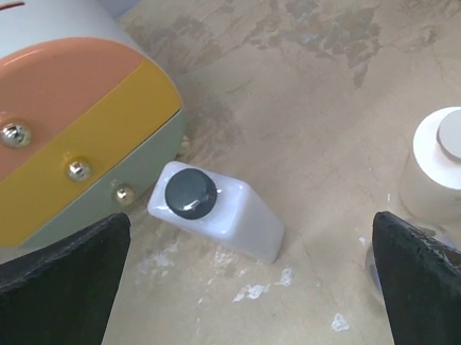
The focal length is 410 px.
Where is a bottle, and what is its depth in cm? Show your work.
Position in the image: (209, 203)
Endpoints: (209, 236), (234, 177)
Apparent span = √((234 − 209)² + (236 − 177)²) = 64 px
True span ≈ 4.6 cm
Depth = focal length × true span ÷ apparent span = 410 × 4.6 ÷ 64 = 29.5 cm
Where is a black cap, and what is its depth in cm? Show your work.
Position in the image: (190, 189)
Endpoints: (173, 176), (208, 212)
Apparent span = √((208 − 173)² + (212 − 176)²) = 50 px
True span ≈ 3.7 cm
Depth = focal length × true span ÷ apparent span = 410 × 3.7 ÷ 50 = 30.3 cm
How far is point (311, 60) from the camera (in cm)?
52.0
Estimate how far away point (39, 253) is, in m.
0.103
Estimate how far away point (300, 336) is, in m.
0.408
